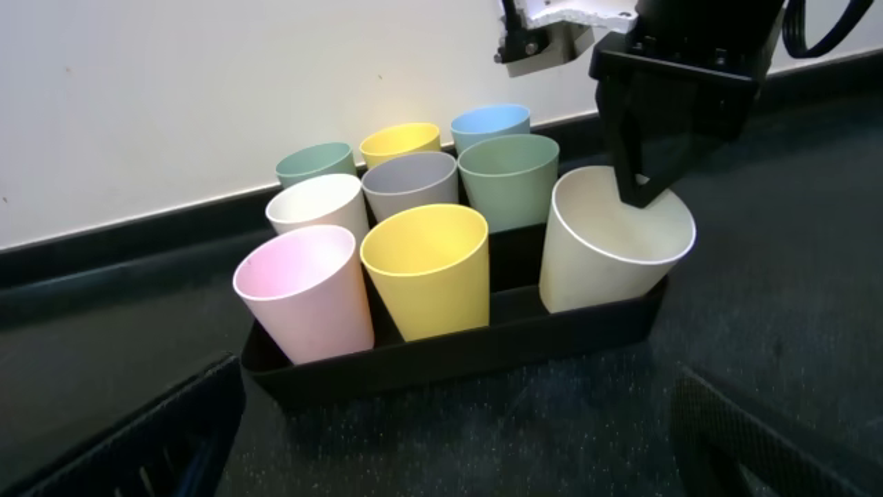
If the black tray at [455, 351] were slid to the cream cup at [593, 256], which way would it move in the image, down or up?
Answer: Up.
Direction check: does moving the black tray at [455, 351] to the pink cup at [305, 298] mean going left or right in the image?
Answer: Left.
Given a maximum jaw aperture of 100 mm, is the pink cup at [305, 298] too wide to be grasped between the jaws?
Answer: No.
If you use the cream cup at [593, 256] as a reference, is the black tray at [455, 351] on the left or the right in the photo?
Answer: Left.
